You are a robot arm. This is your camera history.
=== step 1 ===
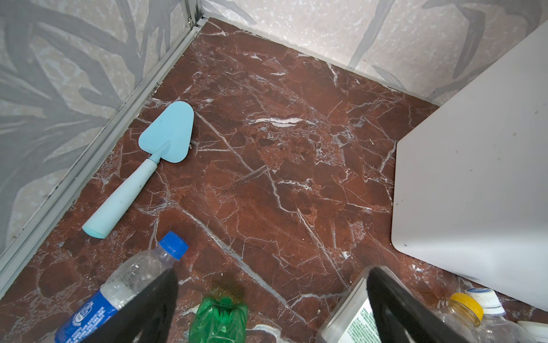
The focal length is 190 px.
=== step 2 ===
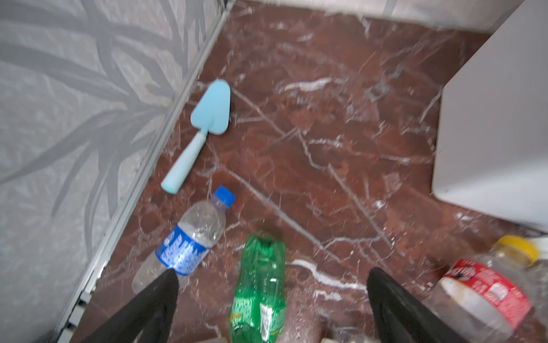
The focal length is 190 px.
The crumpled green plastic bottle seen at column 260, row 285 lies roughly 6 inches from the fingertips.
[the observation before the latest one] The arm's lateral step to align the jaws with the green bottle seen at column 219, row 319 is 2 inches left.
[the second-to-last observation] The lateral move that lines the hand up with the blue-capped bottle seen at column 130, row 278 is 5 inches left.
